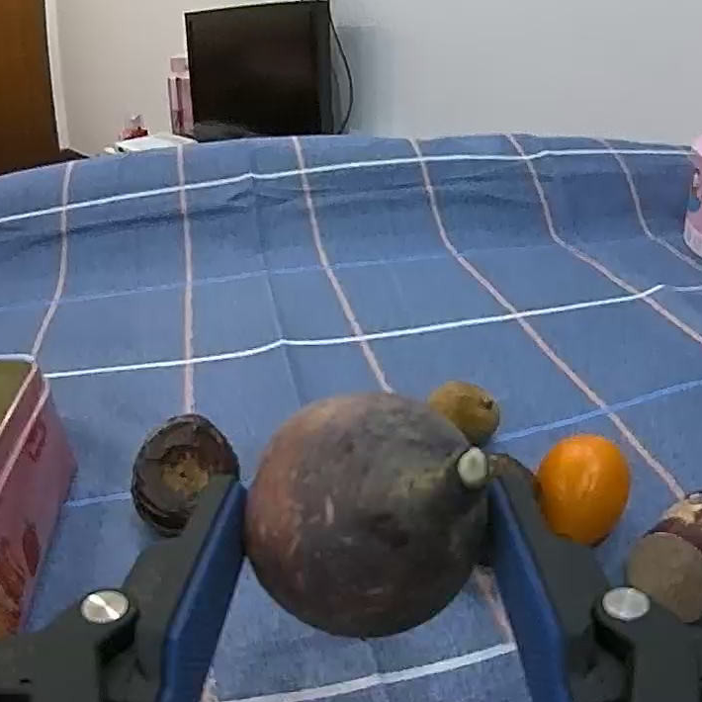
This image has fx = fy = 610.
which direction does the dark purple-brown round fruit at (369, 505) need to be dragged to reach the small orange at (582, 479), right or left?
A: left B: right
B: right
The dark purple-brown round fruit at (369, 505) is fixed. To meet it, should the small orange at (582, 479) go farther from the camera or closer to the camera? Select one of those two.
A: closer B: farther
A: closer
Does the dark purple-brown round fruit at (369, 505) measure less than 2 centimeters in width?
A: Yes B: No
B: No
